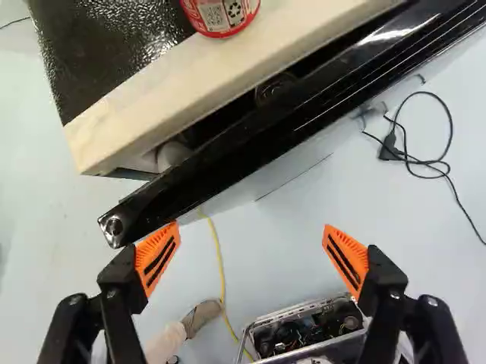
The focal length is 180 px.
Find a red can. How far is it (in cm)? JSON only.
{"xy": [220, 15], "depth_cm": 11.8}
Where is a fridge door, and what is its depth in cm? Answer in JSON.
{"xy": [220, 163], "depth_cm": 15.5}
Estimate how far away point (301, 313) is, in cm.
81.4
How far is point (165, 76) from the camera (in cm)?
14.7
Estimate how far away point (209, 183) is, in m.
0.160
